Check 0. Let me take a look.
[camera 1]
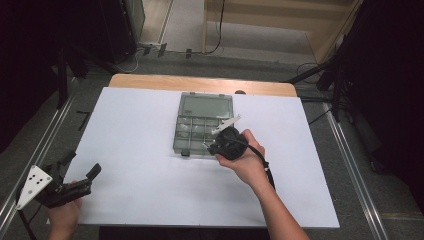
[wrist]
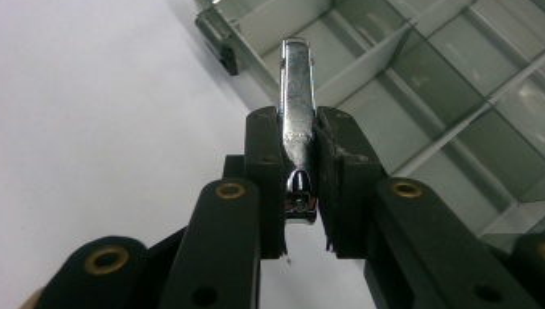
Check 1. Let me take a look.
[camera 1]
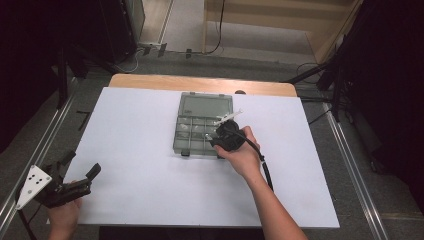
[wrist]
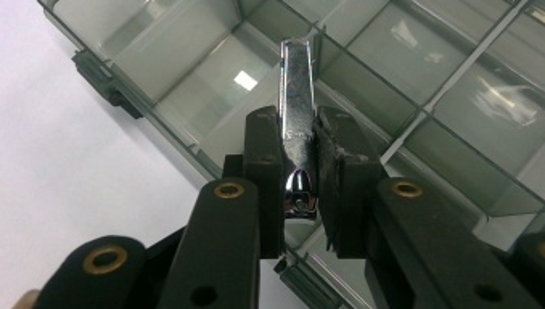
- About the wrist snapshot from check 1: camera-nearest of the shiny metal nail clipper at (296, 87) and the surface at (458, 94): the shiny metal nail clipper at (296, 87)
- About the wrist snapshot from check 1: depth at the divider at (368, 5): 15cm
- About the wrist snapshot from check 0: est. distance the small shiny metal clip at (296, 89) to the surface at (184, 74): 10cm
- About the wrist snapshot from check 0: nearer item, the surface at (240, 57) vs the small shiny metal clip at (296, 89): the small shiny metal clip at (296, 89)
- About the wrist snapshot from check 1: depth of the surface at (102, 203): 16cm
